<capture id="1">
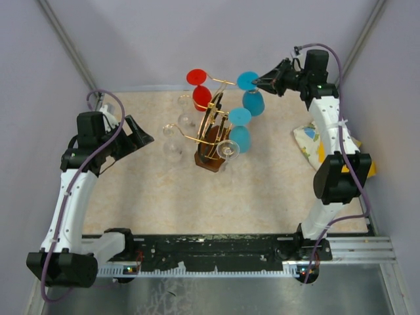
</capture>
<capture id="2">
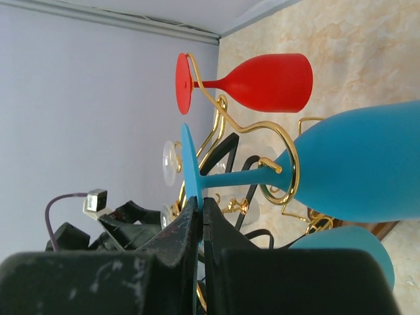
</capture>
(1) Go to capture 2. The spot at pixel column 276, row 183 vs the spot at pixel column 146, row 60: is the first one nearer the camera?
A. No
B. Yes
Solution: B
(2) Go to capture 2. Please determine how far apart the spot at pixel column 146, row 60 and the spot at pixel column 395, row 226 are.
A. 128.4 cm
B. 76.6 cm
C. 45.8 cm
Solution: B
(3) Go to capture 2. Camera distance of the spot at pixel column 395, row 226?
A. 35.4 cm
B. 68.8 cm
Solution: A
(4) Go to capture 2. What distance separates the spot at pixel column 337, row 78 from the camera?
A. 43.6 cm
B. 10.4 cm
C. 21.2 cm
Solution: A
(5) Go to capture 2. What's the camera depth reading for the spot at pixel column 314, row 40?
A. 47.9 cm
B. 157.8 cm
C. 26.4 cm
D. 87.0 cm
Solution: A
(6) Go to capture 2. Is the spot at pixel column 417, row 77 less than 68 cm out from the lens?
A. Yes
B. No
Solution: A
